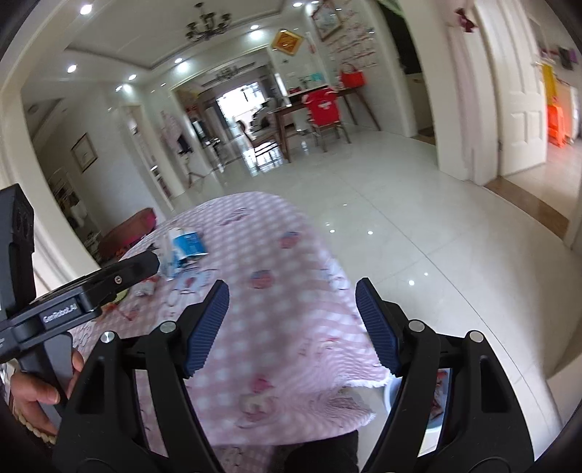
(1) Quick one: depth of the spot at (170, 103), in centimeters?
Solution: 345.3 centimeters
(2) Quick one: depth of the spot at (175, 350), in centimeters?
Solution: 6.1 centimeters
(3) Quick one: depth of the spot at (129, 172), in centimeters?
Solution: 249.4 centimeters
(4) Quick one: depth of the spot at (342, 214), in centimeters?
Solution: 154.1 centimeters
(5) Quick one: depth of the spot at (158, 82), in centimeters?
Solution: 319.1 centimeters
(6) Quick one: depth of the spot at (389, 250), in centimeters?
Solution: 111.6 centimeters
